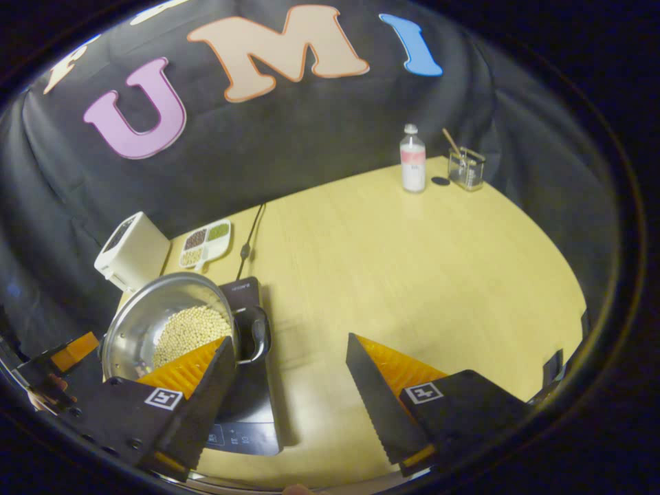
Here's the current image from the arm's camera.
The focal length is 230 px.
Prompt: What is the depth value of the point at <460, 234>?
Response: roughly 16.0 inches

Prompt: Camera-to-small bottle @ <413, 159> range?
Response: roughly 17.7 inches

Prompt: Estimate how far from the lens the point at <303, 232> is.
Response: roughly 19.5 inches

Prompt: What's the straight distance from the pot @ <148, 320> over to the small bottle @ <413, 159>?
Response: roughly 25.4 inches

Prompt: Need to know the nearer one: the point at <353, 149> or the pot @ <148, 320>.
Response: the pot @ <148, 320>

